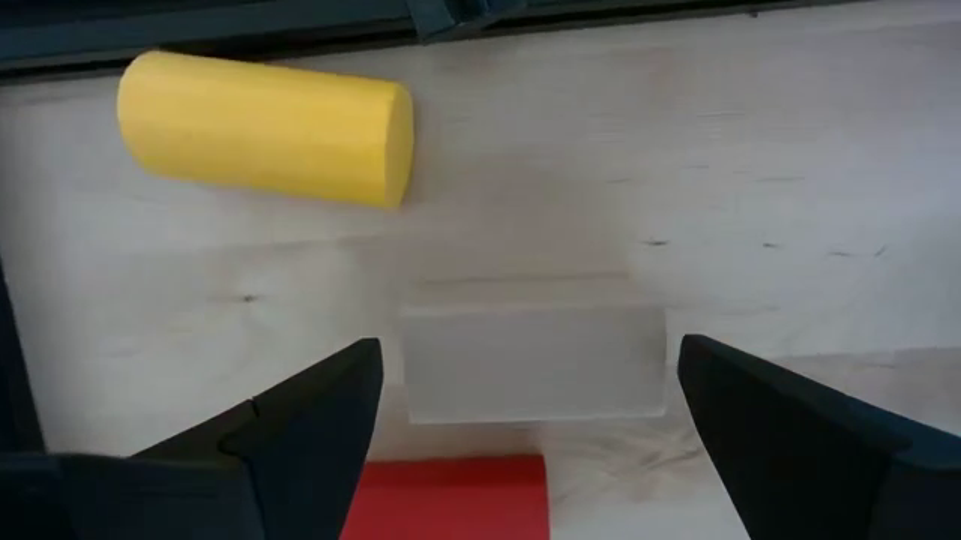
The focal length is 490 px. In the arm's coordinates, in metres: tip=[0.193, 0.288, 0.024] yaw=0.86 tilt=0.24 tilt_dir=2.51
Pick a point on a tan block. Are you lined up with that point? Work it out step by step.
Tan block: at (533, 360)
Where the gripper would land: (527, 348)
Error right in the picture ≈ 0.001 m
Error up in the picture ≈ -0.003 m
Picture right, in the arm's axes = (cos(yaw), sin(yaw)) = (cos(0.86), sin(0.86)) = (0.652, 0.758)
Picture up, in the arm's axes = (-sin(yaw), cos(yaw)) = (-0.758, 0.652)
Move = error right × picture right + error up × picture up = 0.001 × (0.652, 0.758) + (-0.003) × (-0.758, 0.652) = (0.003, -0.001) m
Target = tip + move = (0.193, 0.288) + (0.003, -0.001) = (0.196, 0.287) m
Distance to move = √(0.003² + (-0.001)²) = 0.003 m
Lined up (within 0.02 m)? 0.003 < 0.02, so yes
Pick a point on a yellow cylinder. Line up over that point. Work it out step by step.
Yellow cylinder: at (268, 128)
Where the gripper would land: (527, 348)
Error right in the picture ≈ -0.059 m
Error up in the picture ≈ 0.052 m
Picture right, in the arm's axes = (cos(yaw), sin(yaw)) = (cos(0.86), sin(0.86)) = (0.652, 0.758)
Picture up, in the arm's axes = (-sin(yaw), cos(yaw)) = (-0.758, 0.652)
Move = error right × picture right + error up × picture up = -0.059 × (0.652, 0.758) + 0.052 × (-0.758, 0.652) = (-0.078, -0.011) m
Target = tip + move = (0.193, 0.288) + (-0.078, -0.011) = (0.115, 0.277) m
Distance to move = √((-0.078)² + (-0.011)²) = 0.079 m
Already lined up (within 0.02 m)? 0.079 ≥ 0.02, so no
